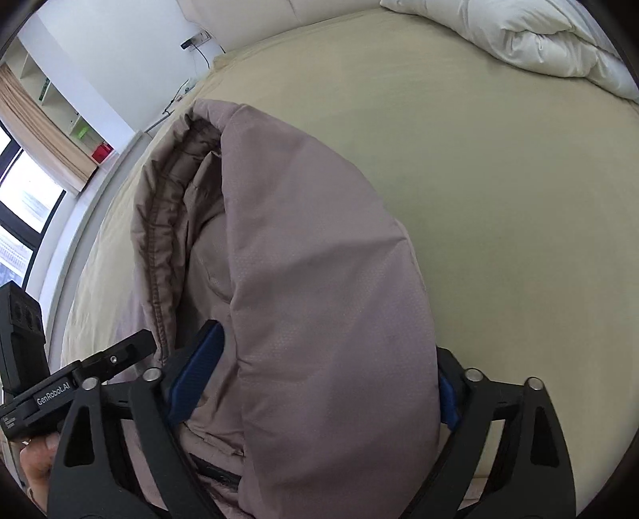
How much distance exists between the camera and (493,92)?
26.1 cm

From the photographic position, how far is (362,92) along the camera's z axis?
36.3 centimetres

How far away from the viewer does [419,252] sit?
203mm

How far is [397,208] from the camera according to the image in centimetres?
23.1

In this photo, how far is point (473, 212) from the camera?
0.199m

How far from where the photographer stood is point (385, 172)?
25.7cm

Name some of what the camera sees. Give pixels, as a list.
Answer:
- window (16, 208)

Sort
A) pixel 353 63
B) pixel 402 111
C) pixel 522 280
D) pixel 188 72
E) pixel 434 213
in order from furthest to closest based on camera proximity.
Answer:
pixel 188 72
pixel 353 63
pixel 402 111
pixel 434 213
pixel 522 280

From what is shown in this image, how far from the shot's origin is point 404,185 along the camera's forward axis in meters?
0.241

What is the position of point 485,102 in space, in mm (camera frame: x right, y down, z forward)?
(275, -242, 257)

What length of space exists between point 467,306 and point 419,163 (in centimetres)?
16.8

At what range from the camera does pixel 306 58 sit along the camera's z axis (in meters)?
0.572

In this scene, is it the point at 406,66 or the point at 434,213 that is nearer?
the point at 434,213

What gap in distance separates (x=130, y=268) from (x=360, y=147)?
420 mm

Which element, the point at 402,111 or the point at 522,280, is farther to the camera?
the point at 402,111

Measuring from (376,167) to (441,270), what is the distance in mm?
141

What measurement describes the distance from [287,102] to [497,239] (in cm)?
43.8

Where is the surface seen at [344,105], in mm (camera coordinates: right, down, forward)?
(56, -251, 354)
